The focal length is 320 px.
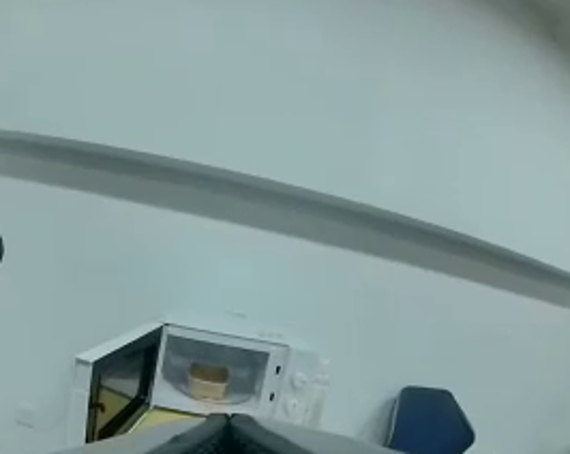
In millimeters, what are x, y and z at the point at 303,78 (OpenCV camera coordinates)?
(81, -574, 1214)

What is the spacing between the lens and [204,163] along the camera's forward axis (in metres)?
1.076

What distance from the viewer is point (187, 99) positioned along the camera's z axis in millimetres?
1085

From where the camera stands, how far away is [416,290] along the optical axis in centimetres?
141.2

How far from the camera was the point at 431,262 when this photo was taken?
1447 millimetres

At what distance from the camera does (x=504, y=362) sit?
1513 mm

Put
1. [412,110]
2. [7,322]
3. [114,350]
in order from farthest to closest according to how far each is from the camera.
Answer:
[412,110] → [7,322] → [114,350]

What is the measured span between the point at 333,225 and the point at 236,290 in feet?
1.549

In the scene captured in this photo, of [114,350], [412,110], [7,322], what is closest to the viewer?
[114,350]

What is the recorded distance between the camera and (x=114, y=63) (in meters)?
1.030

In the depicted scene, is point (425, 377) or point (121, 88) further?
point (425, 377)

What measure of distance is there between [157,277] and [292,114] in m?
0.794

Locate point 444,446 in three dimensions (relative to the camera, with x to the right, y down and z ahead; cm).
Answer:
(71.1, 90.3, 116.4)

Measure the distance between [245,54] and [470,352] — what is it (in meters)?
1.668

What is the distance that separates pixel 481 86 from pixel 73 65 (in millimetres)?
1801

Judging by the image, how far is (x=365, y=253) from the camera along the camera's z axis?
1366mm

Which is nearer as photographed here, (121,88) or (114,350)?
(114,350)

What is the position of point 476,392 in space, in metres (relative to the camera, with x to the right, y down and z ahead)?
(1.003, 0.812, 1.451)

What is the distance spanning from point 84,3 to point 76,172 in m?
0.712

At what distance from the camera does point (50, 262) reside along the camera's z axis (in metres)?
1.042

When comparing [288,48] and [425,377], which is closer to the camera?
[288,48]

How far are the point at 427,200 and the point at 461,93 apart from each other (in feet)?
1.947

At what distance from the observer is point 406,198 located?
1260 mm
